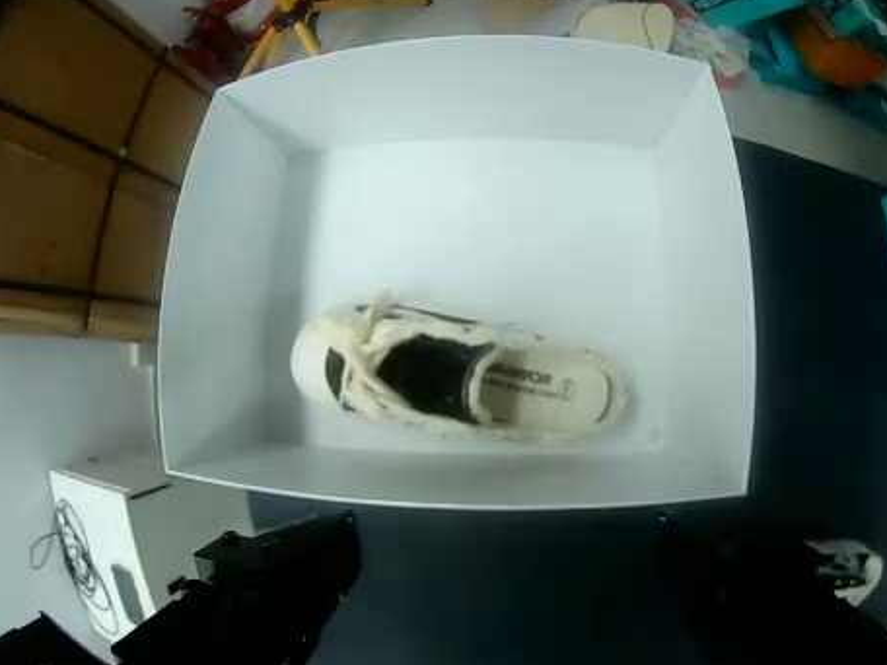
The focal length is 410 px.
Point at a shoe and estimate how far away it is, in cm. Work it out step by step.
Pixel: (438, 372)
Edge pixels: (444, 434), (472, 321)
Span in pixels = √((472 − 444)² + (434 − 321)²) = 116 px
Actual span ≈ 7.8 cm
Depth = focal length × actual span / span in pixels = 410 × 7.8 / 116 = 27.6 cm
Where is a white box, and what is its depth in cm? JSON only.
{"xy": [541, 185], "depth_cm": 34.4}
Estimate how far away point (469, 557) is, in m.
0.345
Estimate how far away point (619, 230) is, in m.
0.343
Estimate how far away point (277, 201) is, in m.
0.337
